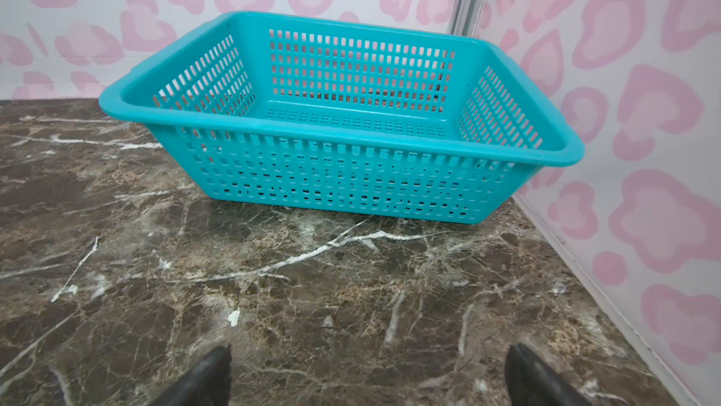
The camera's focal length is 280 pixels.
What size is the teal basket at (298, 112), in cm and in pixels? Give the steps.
Real size ≈ 34.5 cm
Edge pixels: (103, 92), (579, 139)
Size in pixels = √((579 - 103)² + (139 - 92)²) = 478 px
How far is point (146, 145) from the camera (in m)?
0.329
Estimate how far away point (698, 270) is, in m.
0.237
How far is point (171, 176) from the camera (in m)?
0.298
